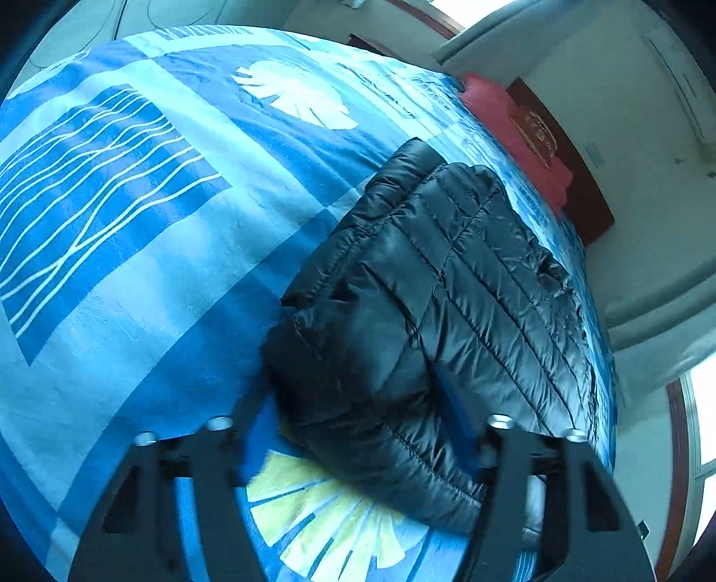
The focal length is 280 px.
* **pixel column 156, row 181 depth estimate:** 10.7 centimetres
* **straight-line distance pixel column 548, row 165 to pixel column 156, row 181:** 158.7 centimetres
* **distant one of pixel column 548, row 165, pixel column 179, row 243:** Pixel column 548, row 165
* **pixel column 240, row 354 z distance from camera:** 10.7 centimetres
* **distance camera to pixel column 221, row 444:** 6.1 centimetres
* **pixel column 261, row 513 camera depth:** 8.3 centimetres
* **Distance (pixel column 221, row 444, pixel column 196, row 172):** 13.9 centimetres
